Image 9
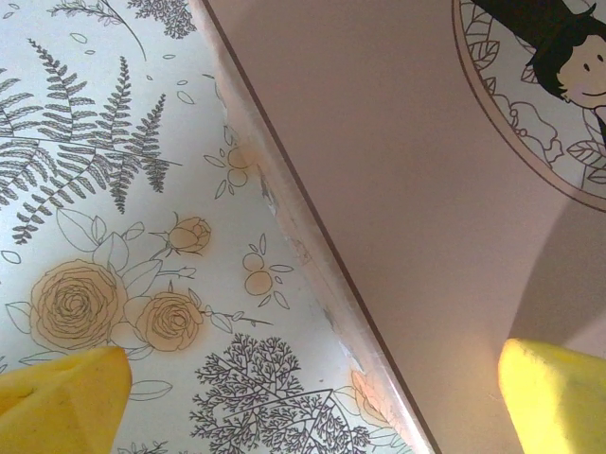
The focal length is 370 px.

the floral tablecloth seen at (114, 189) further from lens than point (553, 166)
Yes.

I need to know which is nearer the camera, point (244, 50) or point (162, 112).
Point (244, 50).

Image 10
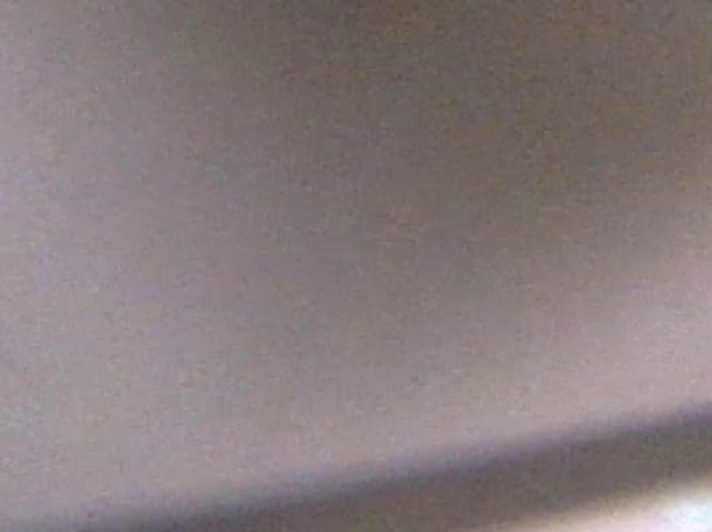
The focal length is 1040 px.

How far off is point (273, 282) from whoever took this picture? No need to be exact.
Approx. 5 inches.

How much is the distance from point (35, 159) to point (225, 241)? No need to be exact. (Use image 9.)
Approx. 4 inches.

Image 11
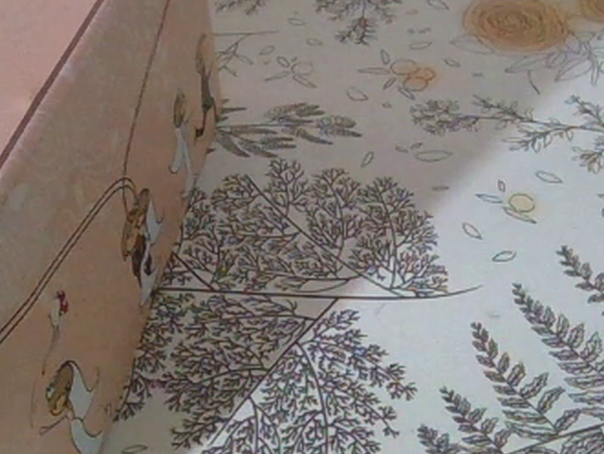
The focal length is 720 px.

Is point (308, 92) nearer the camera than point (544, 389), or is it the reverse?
Point (544, 389).

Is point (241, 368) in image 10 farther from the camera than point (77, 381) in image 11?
No.

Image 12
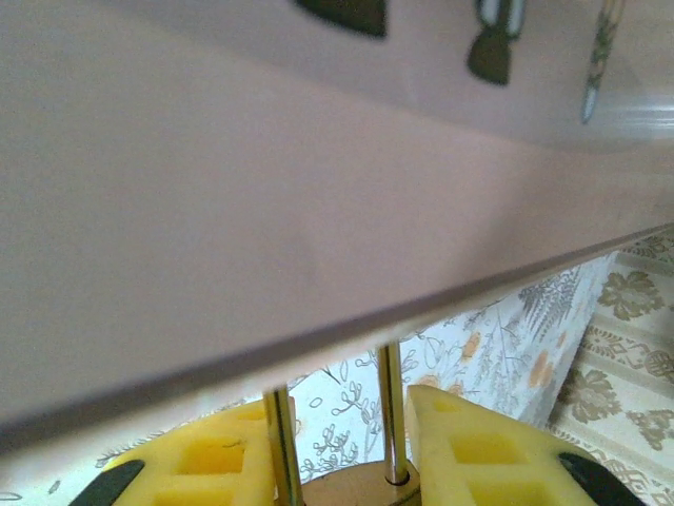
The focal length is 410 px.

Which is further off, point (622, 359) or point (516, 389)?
Point (622, 359).

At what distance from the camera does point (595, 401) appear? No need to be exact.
Approx. 20 inches.

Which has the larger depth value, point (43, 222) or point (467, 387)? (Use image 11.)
Point (467, 387).

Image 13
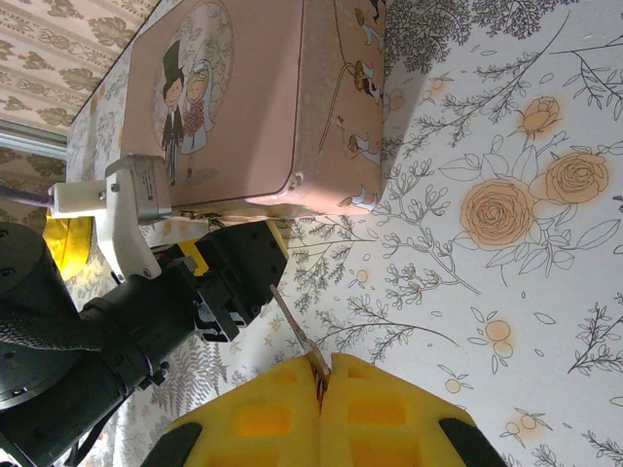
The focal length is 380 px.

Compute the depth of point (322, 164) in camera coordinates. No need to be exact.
Approx. 9 inches.

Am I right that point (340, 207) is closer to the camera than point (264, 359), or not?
Yes.

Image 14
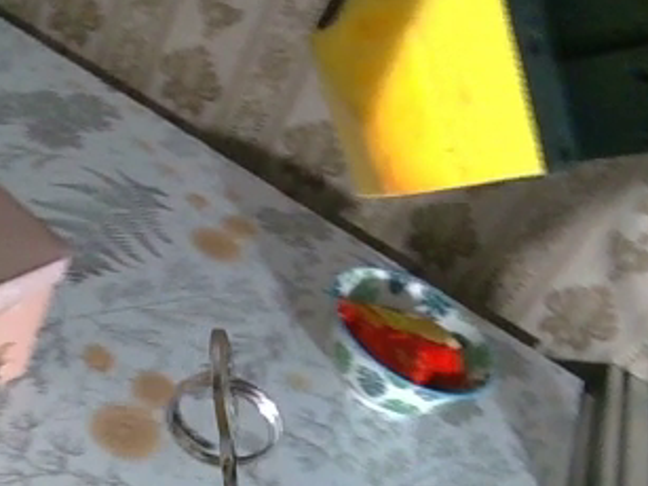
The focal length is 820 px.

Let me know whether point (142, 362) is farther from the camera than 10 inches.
Yes.

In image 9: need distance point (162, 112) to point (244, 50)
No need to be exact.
Approx. 4 inches.

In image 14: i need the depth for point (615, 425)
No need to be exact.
Approx. 27 inches.

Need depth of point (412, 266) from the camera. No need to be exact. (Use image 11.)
Approx. 8 inches.

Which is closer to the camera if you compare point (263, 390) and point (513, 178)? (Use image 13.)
Point (263, 390).

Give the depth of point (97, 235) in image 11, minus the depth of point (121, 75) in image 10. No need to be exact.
2 inches.

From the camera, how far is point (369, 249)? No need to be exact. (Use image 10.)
Approx. 5 inches.

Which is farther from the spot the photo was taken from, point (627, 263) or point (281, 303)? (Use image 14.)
Point (627, 263).

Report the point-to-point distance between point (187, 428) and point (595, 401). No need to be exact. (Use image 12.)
Approx. 23 inches.

